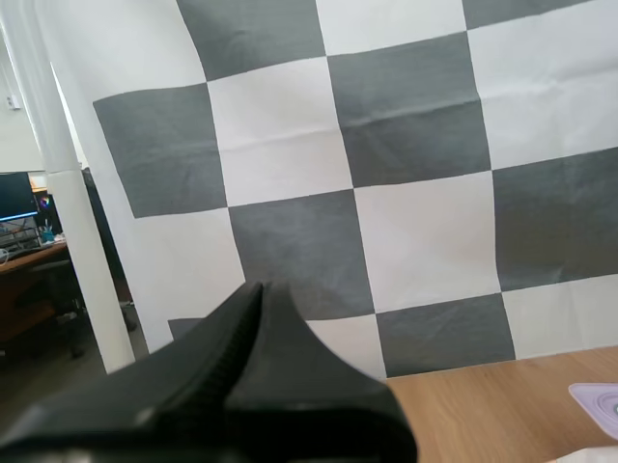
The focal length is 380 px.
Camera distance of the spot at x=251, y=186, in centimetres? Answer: 46
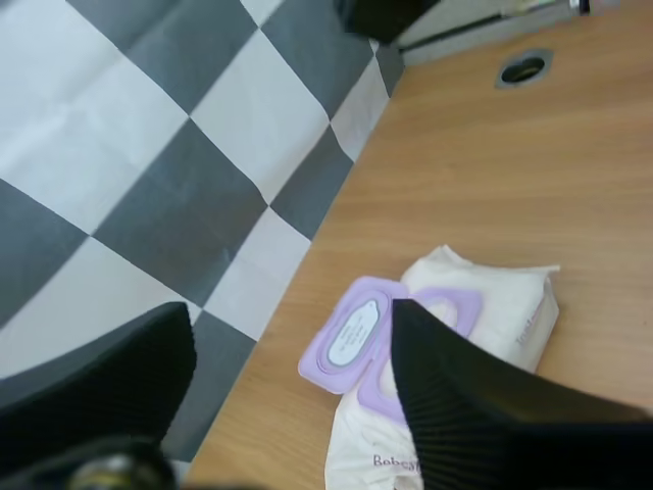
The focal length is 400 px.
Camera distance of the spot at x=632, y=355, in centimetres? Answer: 29
